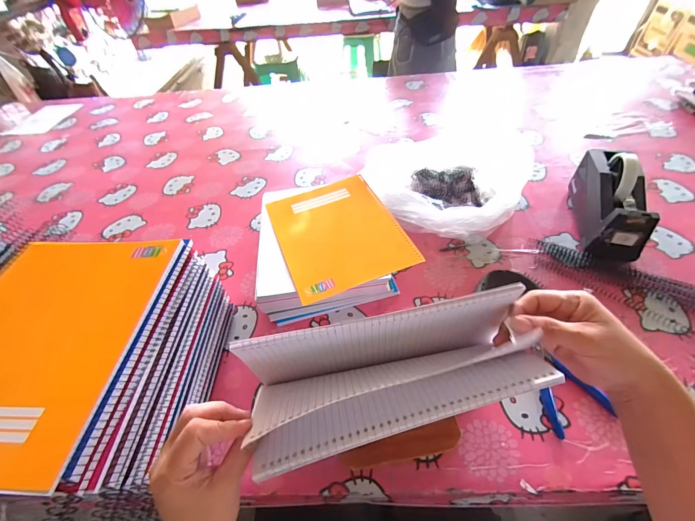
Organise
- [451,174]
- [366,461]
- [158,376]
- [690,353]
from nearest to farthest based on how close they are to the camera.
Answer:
[158,376], [366,461], [690,353], [451,174]

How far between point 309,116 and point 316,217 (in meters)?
0.555

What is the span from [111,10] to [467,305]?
2.235m

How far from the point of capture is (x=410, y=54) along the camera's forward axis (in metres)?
1.622

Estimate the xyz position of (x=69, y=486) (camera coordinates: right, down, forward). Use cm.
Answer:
(-20.7, 16.9, 23.8)

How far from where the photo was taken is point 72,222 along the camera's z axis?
70.6 cm

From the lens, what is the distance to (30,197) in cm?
76.7

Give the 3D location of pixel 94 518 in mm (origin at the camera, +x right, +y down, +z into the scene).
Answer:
(-201, 204, 253)

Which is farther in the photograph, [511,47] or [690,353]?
[511,47]

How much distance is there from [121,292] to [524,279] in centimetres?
65.9

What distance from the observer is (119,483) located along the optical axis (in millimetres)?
279

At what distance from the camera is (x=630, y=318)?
46.1cm

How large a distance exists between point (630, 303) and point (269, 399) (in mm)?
533

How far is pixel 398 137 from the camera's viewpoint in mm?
848

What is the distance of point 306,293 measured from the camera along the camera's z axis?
46.1 cm

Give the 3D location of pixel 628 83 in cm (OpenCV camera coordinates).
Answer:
(90.3, -56.7, 102.8)

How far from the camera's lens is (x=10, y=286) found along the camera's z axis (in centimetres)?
37.4

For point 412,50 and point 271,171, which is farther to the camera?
point 412,50

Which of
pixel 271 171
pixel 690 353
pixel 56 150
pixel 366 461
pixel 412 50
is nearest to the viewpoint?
pixel 366 461

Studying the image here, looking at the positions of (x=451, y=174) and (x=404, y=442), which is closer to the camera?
(x=404, y=442)

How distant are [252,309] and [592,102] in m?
1.148

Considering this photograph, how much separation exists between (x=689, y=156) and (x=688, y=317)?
1.585 feet

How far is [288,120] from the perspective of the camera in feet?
3.178
